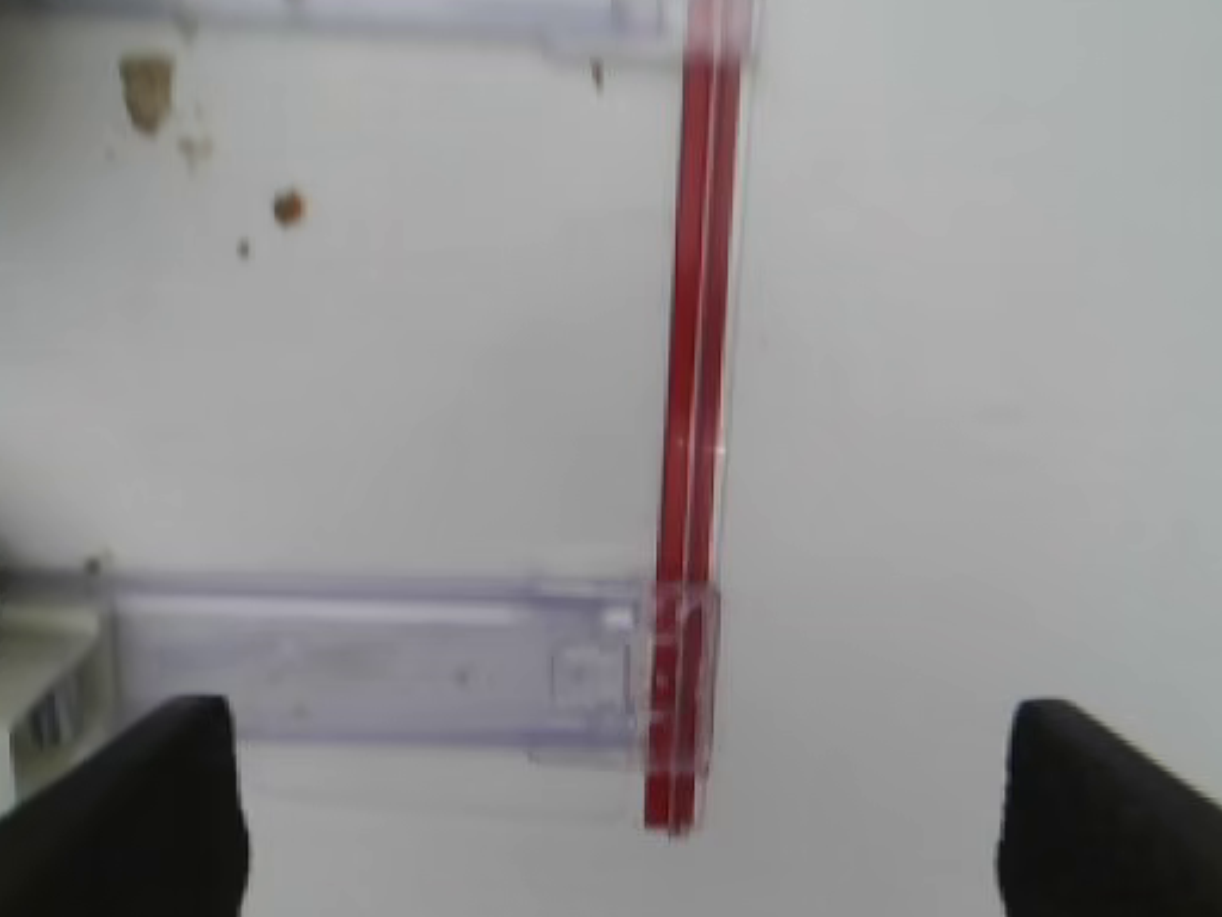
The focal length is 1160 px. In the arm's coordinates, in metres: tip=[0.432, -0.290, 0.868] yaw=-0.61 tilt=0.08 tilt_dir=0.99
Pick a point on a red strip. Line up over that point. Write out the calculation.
Red strip: at (690, 409)
Spot straight below the gripper: (621, 478)
Offset right in the picture ≈ 0.013 m
Offset up in the picture ≈ 0.014 m
Picture right, in the arm's axes = (cos(yaw), sin(yaw)) = (cos(-0.61), sin(-0.61)) = (0.820, -0.573)
Picture up, in the arm's axes = (-sin(yaw), cos(yaw)) = (0.573, 0.820)
Move = offset right × picture right + offset up × picture up = 0.013 × (0.820, -0.573) + 0.014 × (0.573, 0.820) = (0.019, 0.004) m
New position = tip + move = (0.432, -0.290) + (0.019, 0.004) = (0.451, -0.286) m
Distance to move = √(0.019² + 0.004²) = 0.019 m
Lined up before the move (within 0.02 m)? 0.019 < 0.02, so yes
